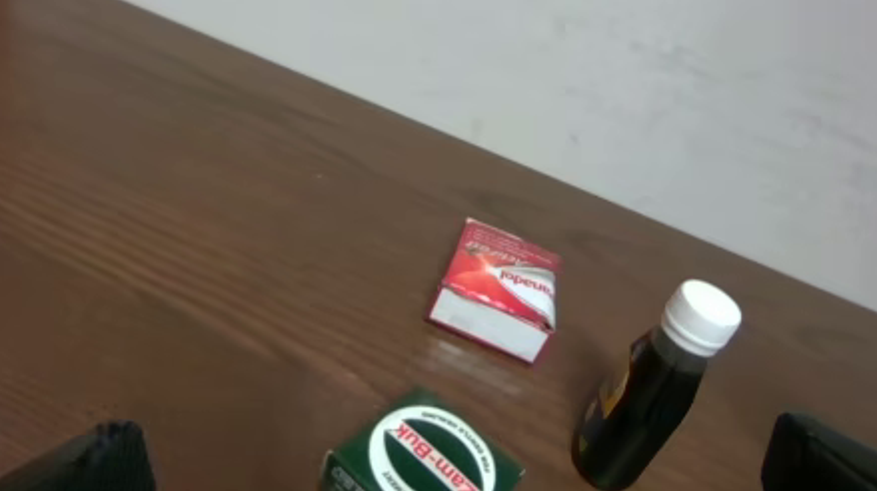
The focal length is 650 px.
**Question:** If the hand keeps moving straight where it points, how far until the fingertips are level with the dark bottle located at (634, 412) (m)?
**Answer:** About 0.159 metres.

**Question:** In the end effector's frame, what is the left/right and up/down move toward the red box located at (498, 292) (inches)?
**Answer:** To line the gripper up with the red box located at (498, 292) in its own frame, it should move 1.2 inches to the right and 5.1 inches down.

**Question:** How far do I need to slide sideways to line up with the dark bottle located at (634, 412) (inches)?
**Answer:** Estimate: 3.5 inches to the right.

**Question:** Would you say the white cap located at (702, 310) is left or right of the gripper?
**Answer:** That's right.

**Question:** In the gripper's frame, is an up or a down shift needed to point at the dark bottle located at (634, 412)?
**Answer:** In the gripper's own frame, the vertical direction toward the dark bottle located at (634, 412) is down.

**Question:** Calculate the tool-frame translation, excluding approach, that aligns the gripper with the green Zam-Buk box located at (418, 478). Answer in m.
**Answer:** It's 0.010 metres to the left and 0.133 metres down in the gripper's frame.

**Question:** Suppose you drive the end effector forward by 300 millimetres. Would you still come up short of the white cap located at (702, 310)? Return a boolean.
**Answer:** False

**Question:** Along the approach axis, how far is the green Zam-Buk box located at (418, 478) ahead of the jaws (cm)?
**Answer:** 11.6 centimetres along the approach axis.

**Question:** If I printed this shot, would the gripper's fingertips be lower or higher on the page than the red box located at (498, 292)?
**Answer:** In the shot, the gripper's fingertips appear lower than the red box located at (498, 292).

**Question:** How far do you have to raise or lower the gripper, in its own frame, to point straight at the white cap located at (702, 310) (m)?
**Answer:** For the arm to point straight at the white cap located at (702, 310), its up/down shift in the tool frame is 0.084 metres down.

